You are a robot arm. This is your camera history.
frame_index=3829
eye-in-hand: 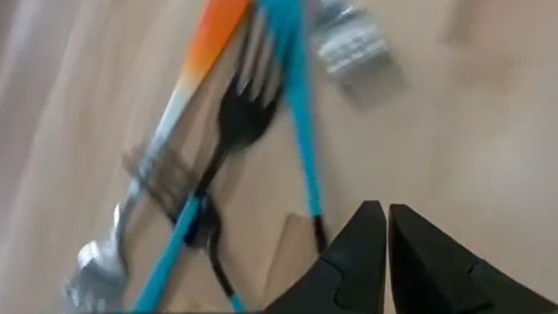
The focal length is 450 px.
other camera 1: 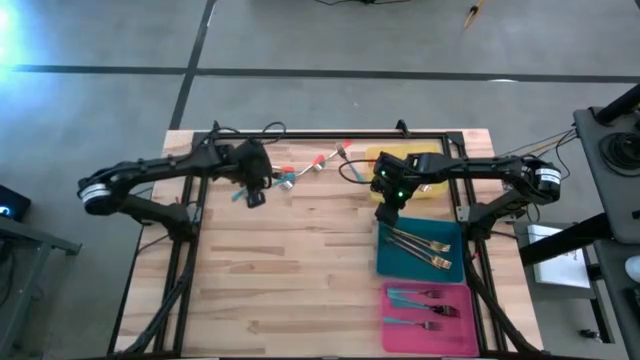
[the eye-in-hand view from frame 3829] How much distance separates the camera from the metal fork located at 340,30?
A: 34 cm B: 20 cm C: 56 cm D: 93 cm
B
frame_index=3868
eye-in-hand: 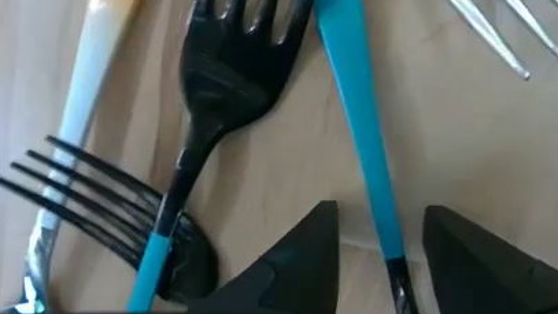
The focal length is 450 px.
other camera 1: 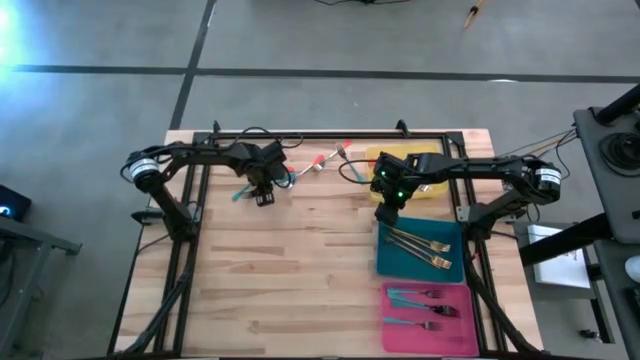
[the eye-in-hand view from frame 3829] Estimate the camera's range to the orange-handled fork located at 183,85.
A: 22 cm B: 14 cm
A
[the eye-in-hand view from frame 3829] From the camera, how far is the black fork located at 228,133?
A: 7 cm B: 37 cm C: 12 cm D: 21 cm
D
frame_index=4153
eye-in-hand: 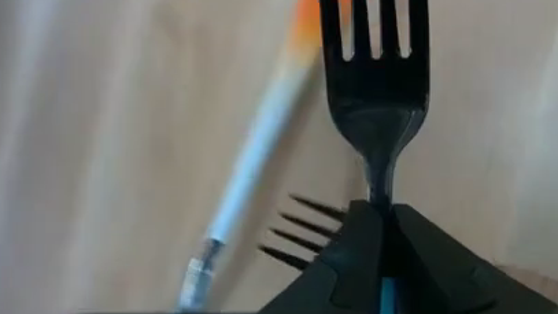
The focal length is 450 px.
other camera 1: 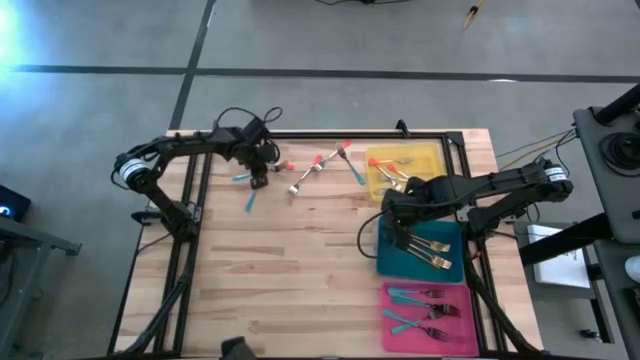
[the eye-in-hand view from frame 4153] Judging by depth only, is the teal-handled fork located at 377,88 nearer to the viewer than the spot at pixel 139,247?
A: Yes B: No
A
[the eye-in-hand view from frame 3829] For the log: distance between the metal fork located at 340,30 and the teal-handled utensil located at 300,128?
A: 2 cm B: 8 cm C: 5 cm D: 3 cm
C
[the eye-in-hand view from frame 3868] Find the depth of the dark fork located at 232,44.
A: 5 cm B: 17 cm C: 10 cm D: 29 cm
C
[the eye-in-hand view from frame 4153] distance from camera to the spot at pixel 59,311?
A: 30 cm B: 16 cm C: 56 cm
B
